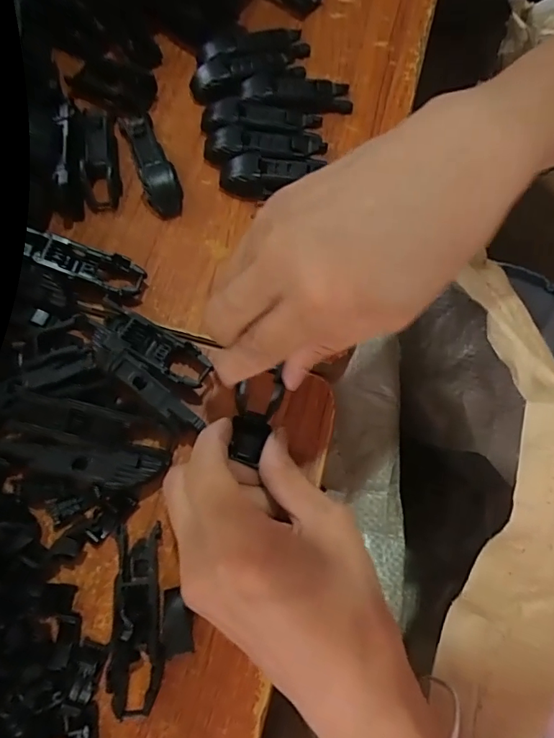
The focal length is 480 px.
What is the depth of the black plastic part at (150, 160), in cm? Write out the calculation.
Opposite edges: (135, 116), (173, 218)
Actual size ≈ 6.3 cm
Size in pixels = √((173 − 135)² + (218 − 116)²) = 109 px
Distance = focal length × actual size / size in pixels = 480 × 6.3 / 109 = 27.7 cm
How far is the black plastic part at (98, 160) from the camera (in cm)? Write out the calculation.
Opposite edges: (92, 111), (104, 210)
Actual size ≈ 5.8 cm
Size in pixels = √((104 − 92)² + (210 − 111)²) = 100 px
Distance = focal length × actual size / size in pixels = 480 × 5.8 / 100 = 27.8 cm
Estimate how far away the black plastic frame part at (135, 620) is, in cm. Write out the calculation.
Opposite edges: (123, 525), (123, 719)
Actual size ≈ 8.2 cm
Size in pixels = 719 − 525 = 194 px
Distance = focal length × actual size / size in pixels = 480 × 8.2 / 194 = 20.3 cm
